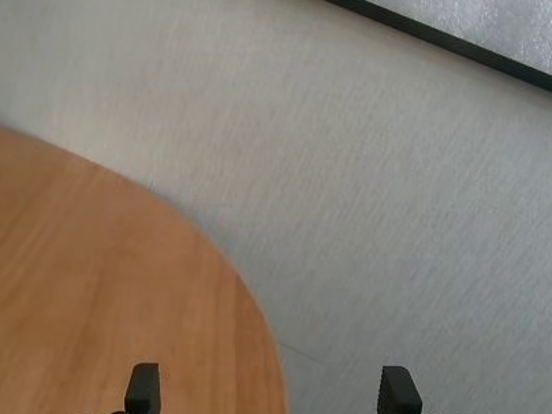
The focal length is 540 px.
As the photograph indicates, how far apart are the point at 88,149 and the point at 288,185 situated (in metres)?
0.22

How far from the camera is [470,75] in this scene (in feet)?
1.60

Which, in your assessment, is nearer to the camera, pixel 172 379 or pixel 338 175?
pixel 172 379

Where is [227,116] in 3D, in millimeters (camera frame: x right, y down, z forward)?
(-49, -89, 541)

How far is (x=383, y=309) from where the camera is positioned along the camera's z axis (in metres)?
0.58

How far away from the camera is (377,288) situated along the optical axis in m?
0.57

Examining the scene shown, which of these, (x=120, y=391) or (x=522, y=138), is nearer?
(x=120, y=391)

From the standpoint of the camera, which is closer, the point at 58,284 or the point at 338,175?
the point at 58,284

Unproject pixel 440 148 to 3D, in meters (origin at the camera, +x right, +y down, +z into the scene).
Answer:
(0.151, -0.054, 0.513)

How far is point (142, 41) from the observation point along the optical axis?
0.53 meters

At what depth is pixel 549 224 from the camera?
1.697ft

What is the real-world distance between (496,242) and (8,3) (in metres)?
0.54

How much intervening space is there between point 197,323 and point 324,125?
9.09 inches

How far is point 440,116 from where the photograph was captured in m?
0.50

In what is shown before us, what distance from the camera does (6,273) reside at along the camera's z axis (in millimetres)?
374

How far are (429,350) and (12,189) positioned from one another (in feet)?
1.49

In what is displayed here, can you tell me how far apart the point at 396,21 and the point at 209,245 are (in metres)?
0.26

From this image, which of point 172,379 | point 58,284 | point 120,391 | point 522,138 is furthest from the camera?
point 522,138

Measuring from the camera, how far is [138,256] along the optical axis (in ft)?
1.50

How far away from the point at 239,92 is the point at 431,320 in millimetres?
307

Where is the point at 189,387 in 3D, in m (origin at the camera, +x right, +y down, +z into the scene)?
(-0.057, 0.118, 0.345)

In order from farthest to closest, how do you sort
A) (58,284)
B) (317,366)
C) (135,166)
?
(317,366) → (135,166) → (58,284)

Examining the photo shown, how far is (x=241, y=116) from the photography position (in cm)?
53.9
